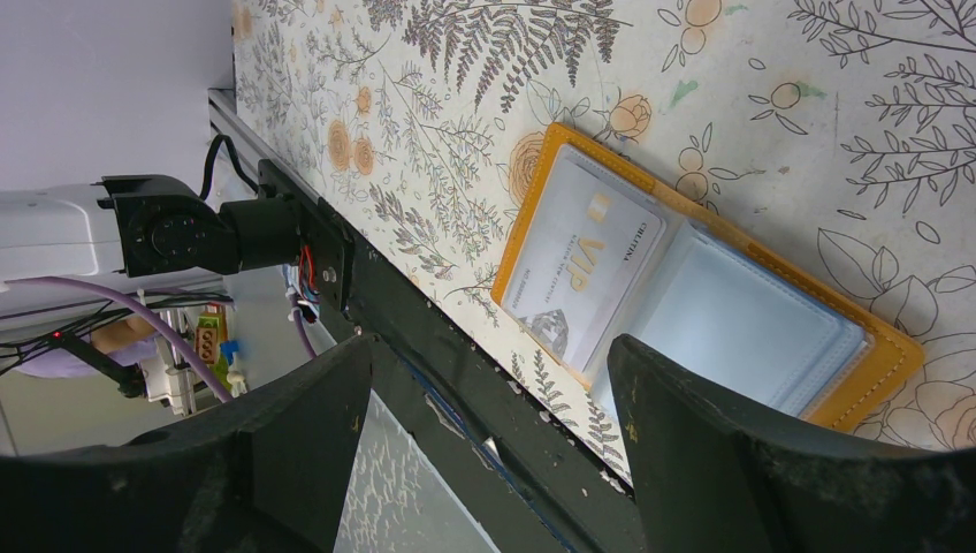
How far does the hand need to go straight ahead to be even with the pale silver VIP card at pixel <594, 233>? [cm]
Approx. 6.9 cm.
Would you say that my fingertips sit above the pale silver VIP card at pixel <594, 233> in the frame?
No.
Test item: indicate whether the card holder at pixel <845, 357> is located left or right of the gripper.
Right.
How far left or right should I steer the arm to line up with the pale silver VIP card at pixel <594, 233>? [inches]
Right 1.7 in.
